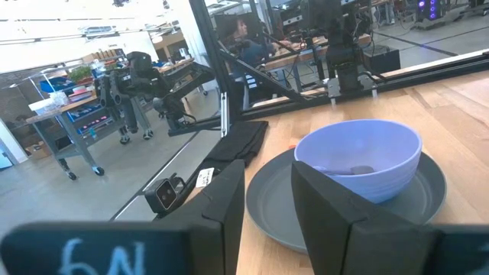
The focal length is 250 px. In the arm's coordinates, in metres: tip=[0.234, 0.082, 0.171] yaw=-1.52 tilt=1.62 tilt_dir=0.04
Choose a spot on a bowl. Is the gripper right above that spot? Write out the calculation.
Bowl: at (359, 156)
Spot straight below the gripper: below the image
Gap right in the image: about 0.126 m
Gap up in the image: about 0.257 m
Image right, in the arm's axes = (cos(yaw), sin(yaw)) = (cos(-1.52), sin(-1.52)) = (0.051, -0.999)
Image up, in the arm's axes = (-sin(yaw), cos(yaw)) = (0.999, 0.051)
Move = gap right * image right + gap up * image up = 0.126 * (0.051, -0.999) + 0.257 * (0.999, 0.051) = (0.263, -0.113) m
Target = tip + move = (0.234, 0.082) + (0.263, -0.113) = (0.497, -0.031) m
Length of the move = sqrt(0.263^2 + (-0.113)^2) = 0.286 m
Lined up (within 0.02 m)? 0.286 >= 0.02, so no
